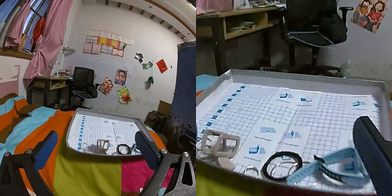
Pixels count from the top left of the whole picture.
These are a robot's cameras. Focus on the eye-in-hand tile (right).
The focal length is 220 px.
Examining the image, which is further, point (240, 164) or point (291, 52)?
point (291, 52)

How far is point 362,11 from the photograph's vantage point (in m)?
1.842

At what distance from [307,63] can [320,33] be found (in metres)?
0.692

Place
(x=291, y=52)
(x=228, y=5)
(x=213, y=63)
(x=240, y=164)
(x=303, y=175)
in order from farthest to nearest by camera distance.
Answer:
(x=291, y=52)
(x=228, y=5)
(x=213, y=63)
(x=240, y=164)
(x=303, y=175)

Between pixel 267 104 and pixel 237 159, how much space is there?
0.464ft

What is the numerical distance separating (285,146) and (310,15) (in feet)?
5.123

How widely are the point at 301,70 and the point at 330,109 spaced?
169.2 centimetres

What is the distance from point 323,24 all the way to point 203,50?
878mm

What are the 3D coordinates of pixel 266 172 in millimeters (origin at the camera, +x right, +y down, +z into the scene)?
(-36, 104, 287)

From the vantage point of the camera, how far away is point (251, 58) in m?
2.116

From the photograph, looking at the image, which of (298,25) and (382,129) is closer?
(382,129)

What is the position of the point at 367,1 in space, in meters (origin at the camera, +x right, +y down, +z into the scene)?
(0.700, -0.858, 1.781)

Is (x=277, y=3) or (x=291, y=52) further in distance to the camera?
(x=291, y=52)

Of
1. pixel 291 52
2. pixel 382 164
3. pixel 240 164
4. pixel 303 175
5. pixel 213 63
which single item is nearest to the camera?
pixel 382 164

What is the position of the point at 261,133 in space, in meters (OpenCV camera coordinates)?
(-0.052, 0.060, 0.357)

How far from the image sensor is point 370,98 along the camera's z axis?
0.414 metres

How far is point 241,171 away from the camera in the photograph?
292 mm

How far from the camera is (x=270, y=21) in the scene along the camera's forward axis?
1.636 meters

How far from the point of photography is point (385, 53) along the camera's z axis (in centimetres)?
192.3

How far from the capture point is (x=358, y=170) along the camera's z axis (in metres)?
0.256

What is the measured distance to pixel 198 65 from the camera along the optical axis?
1.361 metres

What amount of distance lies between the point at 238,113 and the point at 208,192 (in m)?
0.163

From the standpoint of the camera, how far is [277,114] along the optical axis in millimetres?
396
